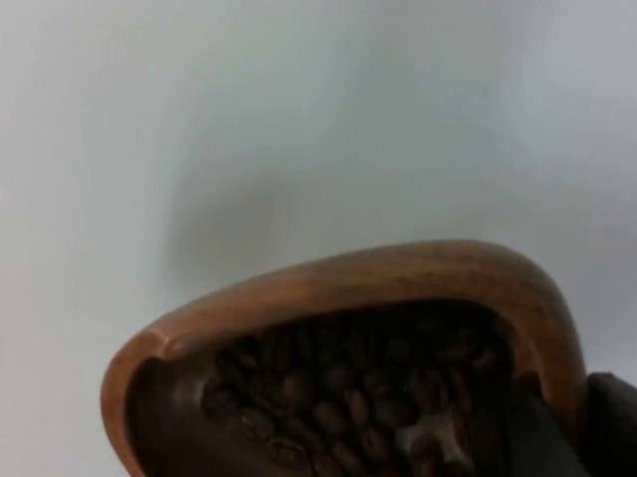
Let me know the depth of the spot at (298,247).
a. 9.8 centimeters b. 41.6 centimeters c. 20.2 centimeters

c

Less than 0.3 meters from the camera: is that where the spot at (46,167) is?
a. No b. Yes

b

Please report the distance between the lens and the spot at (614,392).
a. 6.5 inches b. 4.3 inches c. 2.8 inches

b

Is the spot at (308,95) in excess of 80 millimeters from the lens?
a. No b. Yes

b

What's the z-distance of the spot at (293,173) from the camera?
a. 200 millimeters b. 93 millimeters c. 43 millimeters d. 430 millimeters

a

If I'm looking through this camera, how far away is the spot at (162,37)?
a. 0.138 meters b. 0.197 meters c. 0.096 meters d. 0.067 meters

b

